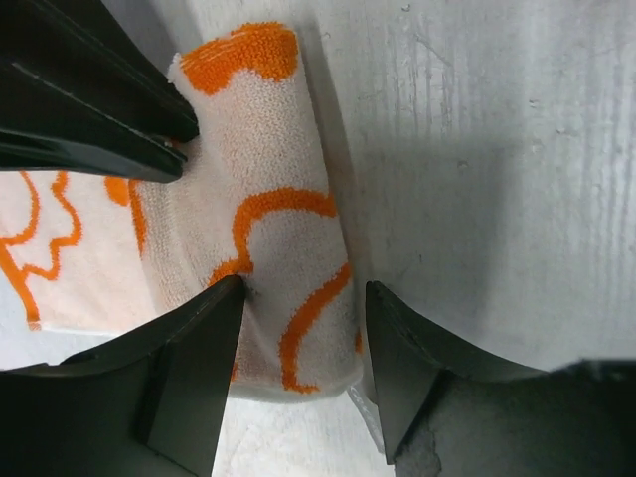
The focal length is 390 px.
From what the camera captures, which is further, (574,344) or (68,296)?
(68,296)

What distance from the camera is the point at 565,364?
0.13 m

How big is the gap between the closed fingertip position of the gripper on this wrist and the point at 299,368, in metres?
0.03

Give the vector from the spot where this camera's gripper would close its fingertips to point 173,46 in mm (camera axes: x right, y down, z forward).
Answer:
(-50, -93, 1)

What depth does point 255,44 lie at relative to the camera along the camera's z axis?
4.65 inches

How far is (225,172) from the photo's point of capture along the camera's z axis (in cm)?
13.8

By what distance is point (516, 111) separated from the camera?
110 mm

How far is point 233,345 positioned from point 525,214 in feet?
0.35

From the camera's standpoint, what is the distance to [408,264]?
0.466 ft

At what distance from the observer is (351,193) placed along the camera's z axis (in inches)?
5.57

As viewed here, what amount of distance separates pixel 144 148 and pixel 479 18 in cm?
10.6

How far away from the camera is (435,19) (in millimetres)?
110

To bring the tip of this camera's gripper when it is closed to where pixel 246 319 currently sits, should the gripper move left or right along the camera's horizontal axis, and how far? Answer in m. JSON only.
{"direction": "left", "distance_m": 0.022}

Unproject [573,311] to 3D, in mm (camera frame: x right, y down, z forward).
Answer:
(83, 22, 124)

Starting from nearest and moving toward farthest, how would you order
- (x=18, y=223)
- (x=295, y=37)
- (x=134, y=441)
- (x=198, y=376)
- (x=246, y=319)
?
(x=134, y=441), (x=198, y=376), (x=295, y=37), (x=246, y=319), (x=18, y=223)

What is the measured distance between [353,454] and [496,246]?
0.13 m

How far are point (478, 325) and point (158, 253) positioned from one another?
0.13 m

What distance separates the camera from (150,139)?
0.417 feet

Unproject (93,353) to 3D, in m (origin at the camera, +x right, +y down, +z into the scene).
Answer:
(-0.044, 0.022, 0.077)

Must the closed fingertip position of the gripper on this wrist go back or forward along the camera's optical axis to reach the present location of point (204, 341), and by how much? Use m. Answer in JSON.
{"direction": "back", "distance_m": 0.045}

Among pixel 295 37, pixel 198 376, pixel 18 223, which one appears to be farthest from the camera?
pixel 18 223

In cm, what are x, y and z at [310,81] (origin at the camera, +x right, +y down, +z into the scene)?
(-0.2, -5.5, 13.3)

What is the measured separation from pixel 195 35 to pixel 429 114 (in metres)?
0.09

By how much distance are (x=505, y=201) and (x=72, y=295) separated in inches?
9.77

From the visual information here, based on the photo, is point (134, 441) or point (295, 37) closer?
point (134, 441)

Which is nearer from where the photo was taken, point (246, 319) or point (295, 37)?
point (295, 37)

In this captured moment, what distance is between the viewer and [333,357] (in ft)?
0.48
